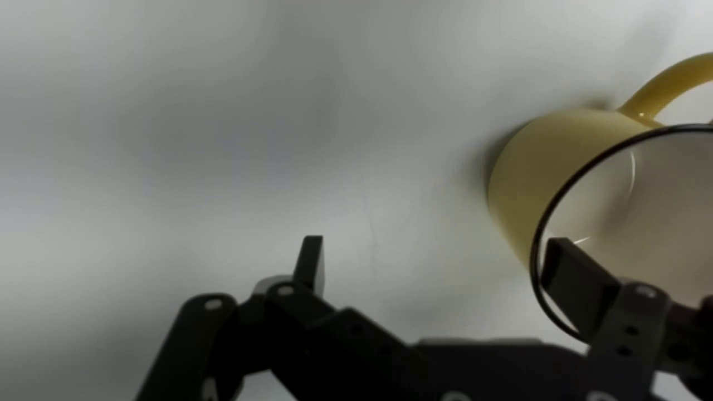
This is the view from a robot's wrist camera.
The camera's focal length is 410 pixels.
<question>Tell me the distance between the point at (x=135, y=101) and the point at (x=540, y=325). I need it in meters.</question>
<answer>Approximately 0.267 meters.</answer>
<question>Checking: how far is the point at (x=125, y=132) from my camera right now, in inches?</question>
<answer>Approximately 8.5 inches.</answer>
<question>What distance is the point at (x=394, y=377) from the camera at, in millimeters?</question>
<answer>Approximately 76 millimeters.</answer>
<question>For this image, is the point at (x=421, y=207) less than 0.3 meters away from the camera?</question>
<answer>Yes.</answer>
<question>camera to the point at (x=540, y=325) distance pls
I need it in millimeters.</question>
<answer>Approximately 258 millimeters.</answer>
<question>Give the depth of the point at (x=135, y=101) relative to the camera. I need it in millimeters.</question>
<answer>Approximately 209 millimeters.</answer>
